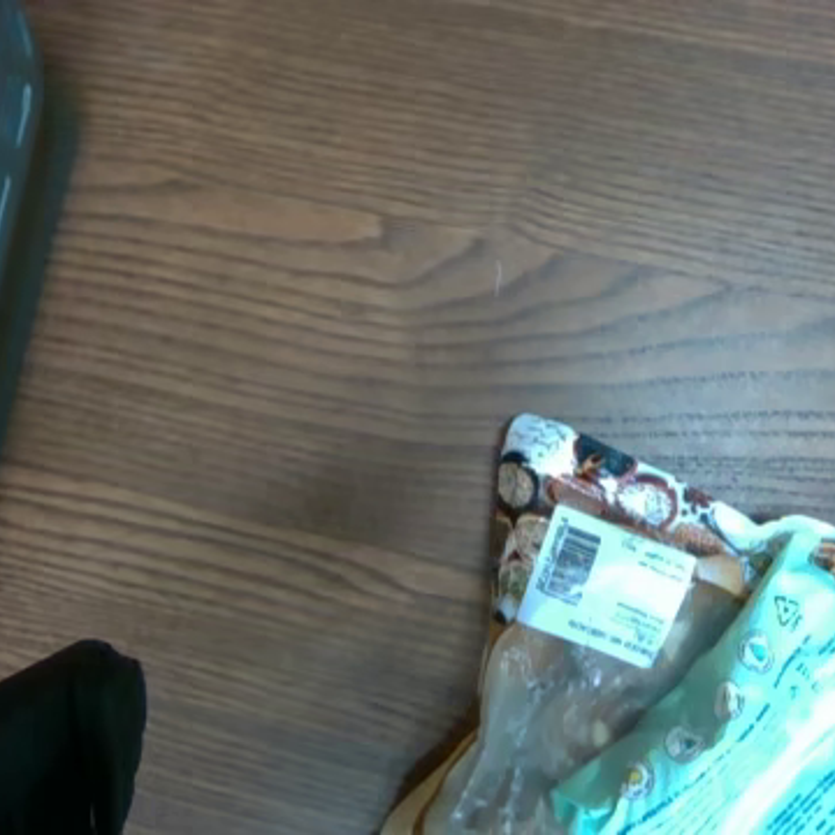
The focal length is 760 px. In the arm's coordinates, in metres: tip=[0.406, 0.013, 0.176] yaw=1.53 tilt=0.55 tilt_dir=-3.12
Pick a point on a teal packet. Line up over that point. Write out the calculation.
Teal packet: pixel (734, 761)
Going straight down, the gripper lands at: (509, 566)
Error right in the picture ≈ 0.067 m
Error up in the picture ≈ -0.055 m
Picture right, in the arm's axes = (cos(yaw), sin(yaw)) = (cos(1.53), sin(1.53)) = (0.041, 0.999)
Picture up, in the arm's axes = (-sin(yaw), cos(yaw)) = (-0.999, 0.041)
Move = error right × picture right + error up × picture up = 0.067 × (0.041, 0.999) + (-0.055) × (-0.999, 0.041) = (0.058, 0.065) m
Target = tip + move = (0.406, 0.013) + (0.058, 0.065) = (0.464, 0.078) m
Distance to move = √(0.058² + 0.065²) = 0.087 m
Already lined up (within 0.02 m)? 0.087 ≥ 0.02, so no
